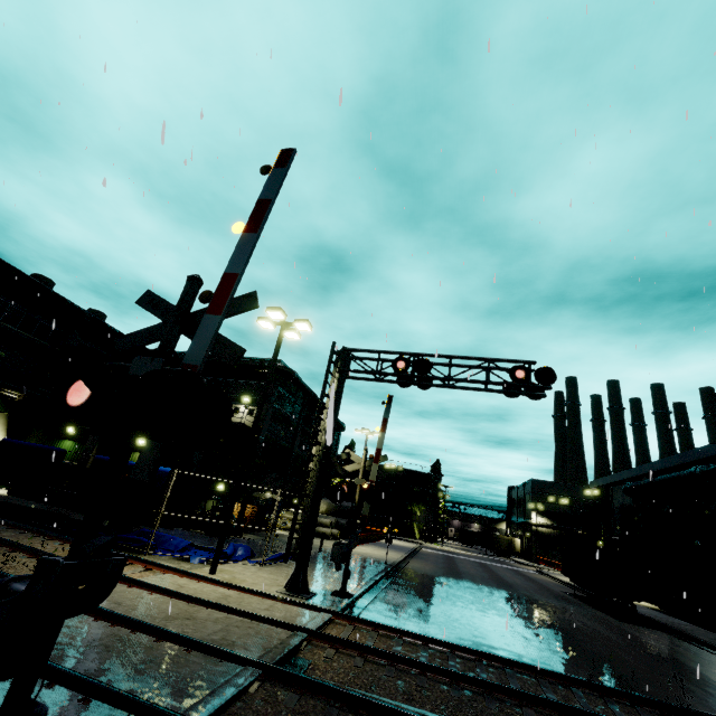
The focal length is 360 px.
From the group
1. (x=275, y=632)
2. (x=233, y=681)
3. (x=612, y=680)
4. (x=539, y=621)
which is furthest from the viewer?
(x=539, y=621)

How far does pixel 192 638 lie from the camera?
6578 mm

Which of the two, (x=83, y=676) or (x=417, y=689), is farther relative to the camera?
(x=417, y=689)

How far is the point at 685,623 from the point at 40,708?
33.0 meters

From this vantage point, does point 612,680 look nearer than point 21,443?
Yes

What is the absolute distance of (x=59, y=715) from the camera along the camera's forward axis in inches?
166

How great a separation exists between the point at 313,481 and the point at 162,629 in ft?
21.5

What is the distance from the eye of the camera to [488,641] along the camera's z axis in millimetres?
11484

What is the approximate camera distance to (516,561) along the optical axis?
6006 cm

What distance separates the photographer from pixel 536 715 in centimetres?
682

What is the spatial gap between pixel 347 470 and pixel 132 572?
7342 mm

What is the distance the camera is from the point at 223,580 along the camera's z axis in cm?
1170

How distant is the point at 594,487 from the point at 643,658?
1257 inches

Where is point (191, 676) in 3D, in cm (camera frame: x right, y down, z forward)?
(-260, 497, 559)

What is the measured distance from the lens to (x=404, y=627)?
11320 millimetres

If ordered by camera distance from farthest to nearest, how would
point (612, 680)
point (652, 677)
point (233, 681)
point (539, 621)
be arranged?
point (539, 621) → point (652, 677) → point (612, 680) → point (233, 681)

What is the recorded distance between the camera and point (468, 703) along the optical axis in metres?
6.84

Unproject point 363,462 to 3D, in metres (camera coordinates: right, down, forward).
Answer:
(0.20, 4.17, 14.28)

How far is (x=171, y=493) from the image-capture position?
22.6 m

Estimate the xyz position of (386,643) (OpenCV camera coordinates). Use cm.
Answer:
(73, 732, 916)

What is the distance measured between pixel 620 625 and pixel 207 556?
69.7ft

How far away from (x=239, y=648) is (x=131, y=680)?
87.0 inches
